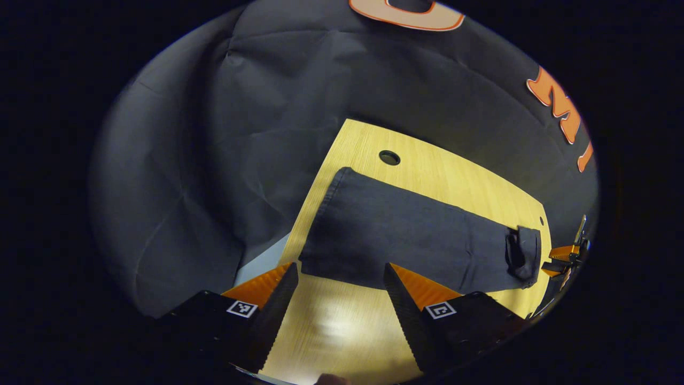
If you stretched a string from point (449, 113) straight to point (435, 139), how long would it be? Tell me briefly.
~117 mm

Straight-line distance, point (230, 302) to point (435, 132)? Tell me briefly.
They're about 584 mm apart.

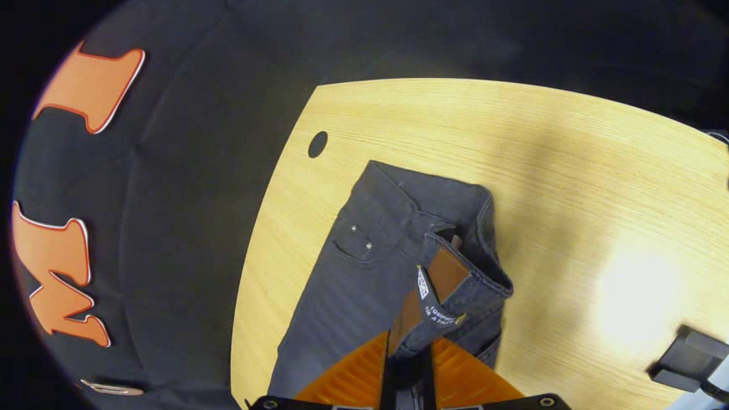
If you stretched a string from the jeans seen at (377, 251) straight to the wooden table seen at (578, 167), how long would it be? Tell me briefly.
~216 mm

Straight-line distance, point (391, 297) to point (359, 304)? Tell me briefly.
They're about 48 mm apart.

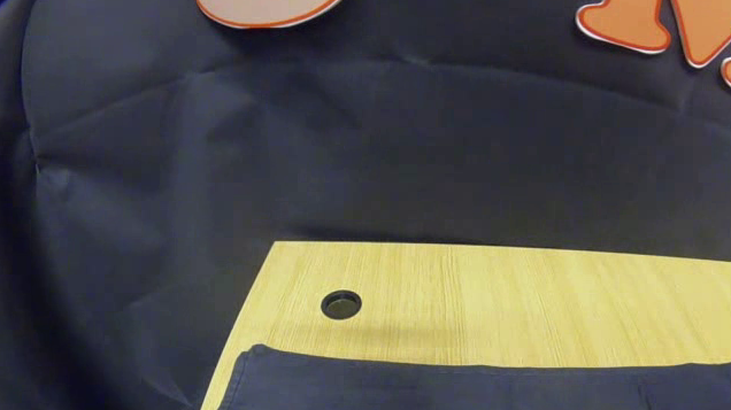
If you stretched a string from point (560, 35) straight to the pale wood-grain desk seen at (555, 289), how long would it be? Tell me briefly.
~388 mm

Straight-line distance, point (295, 302) to point (199, 67)? Tell me briefly.
They're about 397 mm apart.

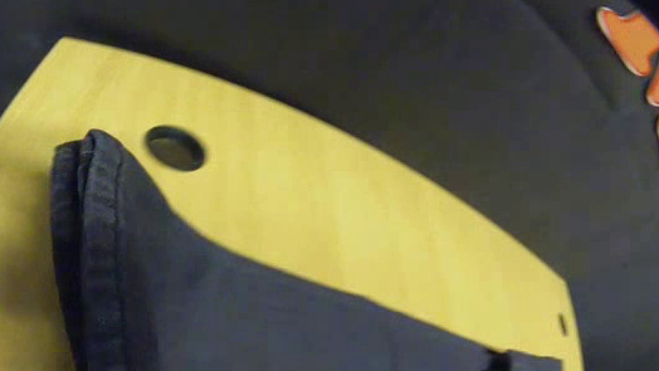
If you stretched a string from point (257, 348) straight to point (464, 360), how long would it be? Tell me briefly.
~267 mm

Straight-line distance, point (1, 343) to point (307, 331)? Tell me briefly.
They're about 215 mm apart.

